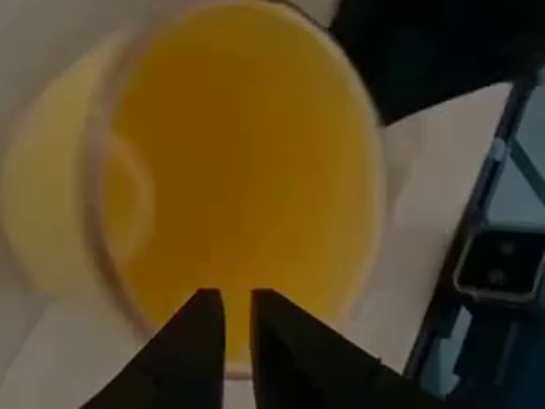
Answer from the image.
Input: What distance separates the point at 395,389 from the camera? Tell me briefly.
Output: Looks like 6.9 centimeters.
Input: depth of the point at 24,329
Tell me briefly.
Output: Looks like 19.2 centimeters.
Input: If I'm looking through this camera, how far away is the point at 166,224? Answer in a sentence.
Output: I'd say 21.3 centimeters.
Input: whether the point at 351,373 is farther from the viewer than the point at 391,101
Return a boolean.
Output: false
